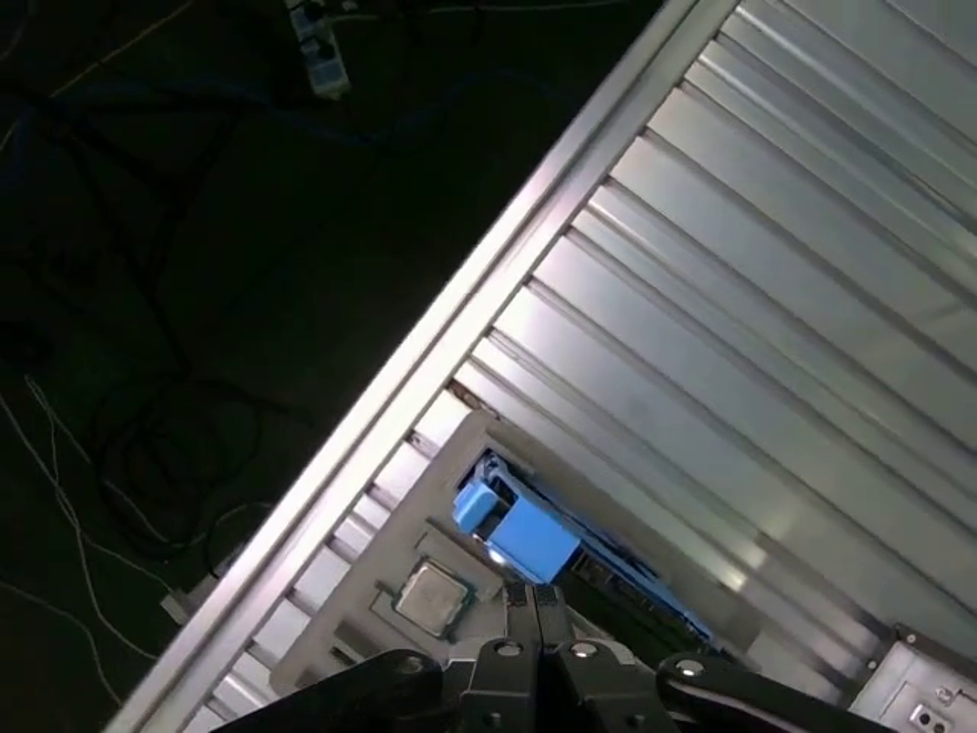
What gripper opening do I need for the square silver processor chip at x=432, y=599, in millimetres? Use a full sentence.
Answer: The real width of the square silver processor chip at x=432, y=599 is roughly 35 millimetres.
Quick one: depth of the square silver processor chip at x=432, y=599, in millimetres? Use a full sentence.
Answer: The estimated depth of the square silver processor chip at x=432, y=599 from the camera is 344 millimetres.
